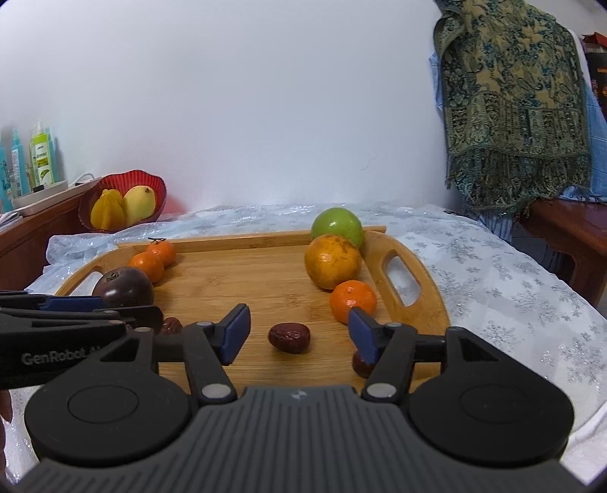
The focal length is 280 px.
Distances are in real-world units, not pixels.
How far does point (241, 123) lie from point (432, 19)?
0.586 meters

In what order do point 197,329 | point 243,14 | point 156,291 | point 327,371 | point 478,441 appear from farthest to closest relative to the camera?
point 243,14
point 156,291
point 327,371
point 197,329
point 478,441

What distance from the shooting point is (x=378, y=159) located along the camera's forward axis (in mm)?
656

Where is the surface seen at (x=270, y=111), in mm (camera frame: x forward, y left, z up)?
(611, 70, 307)

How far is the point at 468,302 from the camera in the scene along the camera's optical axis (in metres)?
0.235

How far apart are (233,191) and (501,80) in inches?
28.67

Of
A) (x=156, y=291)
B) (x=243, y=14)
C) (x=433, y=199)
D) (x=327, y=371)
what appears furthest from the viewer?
(x=433, y=199)

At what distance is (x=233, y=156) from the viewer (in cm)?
64.8

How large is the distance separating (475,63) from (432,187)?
356 millimetres

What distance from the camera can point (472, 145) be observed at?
1.666 ft

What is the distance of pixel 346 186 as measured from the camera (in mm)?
681

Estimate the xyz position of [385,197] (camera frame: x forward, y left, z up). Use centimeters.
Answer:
(69.2, -21.5, 11.5)

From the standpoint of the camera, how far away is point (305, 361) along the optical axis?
185 millimetres

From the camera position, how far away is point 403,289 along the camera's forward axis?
9.98 inches

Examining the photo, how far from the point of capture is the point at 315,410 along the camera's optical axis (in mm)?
51

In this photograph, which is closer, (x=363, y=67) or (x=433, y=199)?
(x=363, y=67)

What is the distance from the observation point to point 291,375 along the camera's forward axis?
6.82 inches

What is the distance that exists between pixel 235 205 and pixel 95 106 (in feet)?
1.705

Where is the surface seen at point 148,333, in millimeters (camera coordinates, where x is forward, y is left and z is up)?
(82, 51, -31)

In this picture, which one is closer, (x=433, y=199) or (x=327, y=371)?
(x=327, y=371)

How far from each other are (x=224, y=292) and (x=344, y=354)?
0.446 feet

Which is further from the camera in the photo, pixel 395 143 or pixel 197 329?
pixel 395 143

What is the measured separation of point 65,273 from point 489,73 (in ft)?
3.032
